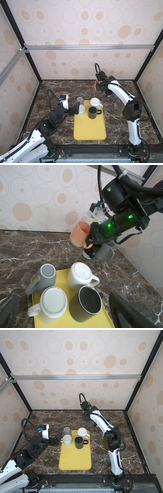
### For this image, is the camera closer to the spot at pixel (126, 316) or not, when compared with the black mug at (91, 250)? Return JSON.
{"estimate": true}

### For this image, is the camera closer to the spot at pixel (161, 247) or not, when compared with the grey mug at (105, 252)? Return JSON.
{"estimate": false}

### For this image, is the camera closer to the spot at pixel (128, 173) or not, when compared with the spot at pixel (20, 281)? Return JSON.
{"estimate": false}

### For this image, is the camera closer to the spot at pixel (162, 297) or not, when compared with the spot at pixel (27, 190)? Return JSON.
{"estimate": false}

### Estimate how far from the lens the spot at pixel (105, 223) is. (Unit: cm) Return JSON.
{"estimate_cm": 31.3}

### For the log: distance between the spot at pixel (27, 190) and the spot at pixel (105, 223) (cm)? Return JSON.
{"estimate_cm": 42.4}

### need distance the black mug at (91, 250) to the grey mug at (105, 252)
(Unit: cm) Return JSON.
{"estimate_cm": 10.3}

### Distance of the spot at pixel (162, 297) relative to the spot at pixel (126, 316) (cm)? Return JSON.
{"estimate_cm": 70.5}

